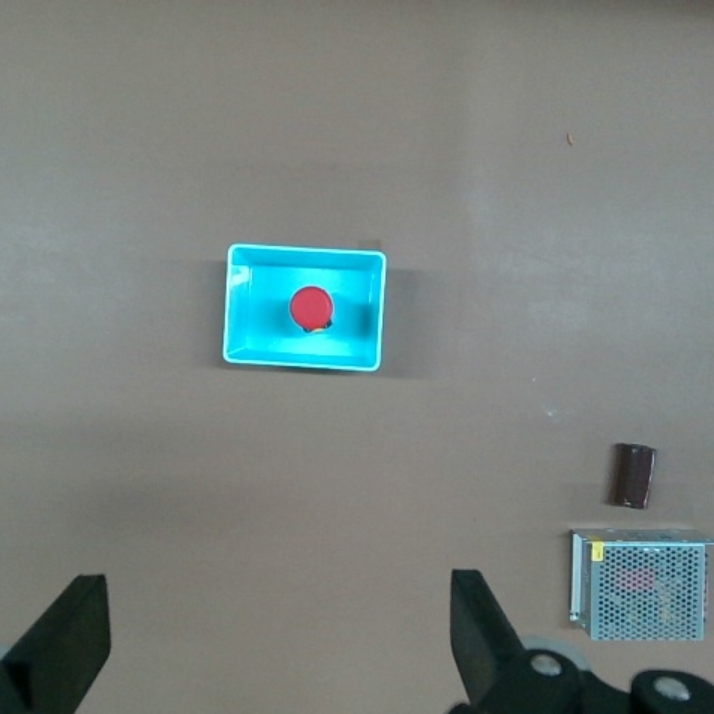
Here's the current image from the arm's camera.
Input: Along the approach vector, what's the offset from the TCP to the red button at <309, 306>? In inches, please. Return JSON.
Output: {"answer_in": 14.8}
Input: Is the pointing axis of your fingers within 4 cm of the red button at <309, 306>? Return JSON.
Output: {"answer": false}
